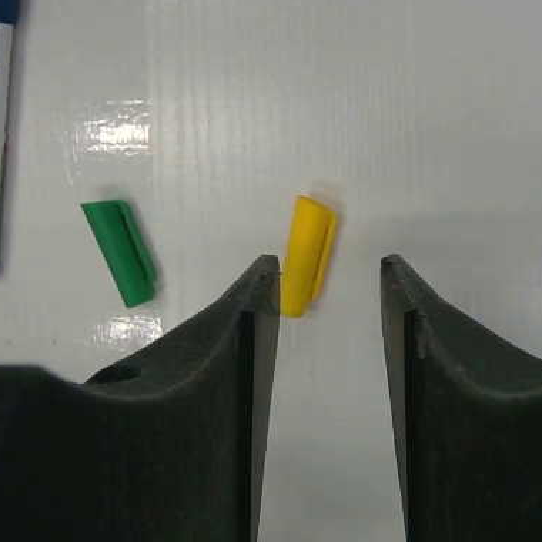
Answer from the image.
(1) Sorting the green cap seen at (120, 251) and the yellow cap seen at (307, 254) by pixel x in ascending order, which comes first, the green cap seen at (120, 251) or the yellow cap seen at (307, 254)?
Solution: the green cap
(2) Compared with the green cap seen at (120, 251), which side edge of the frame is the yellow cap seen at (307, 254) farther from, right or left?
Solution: left
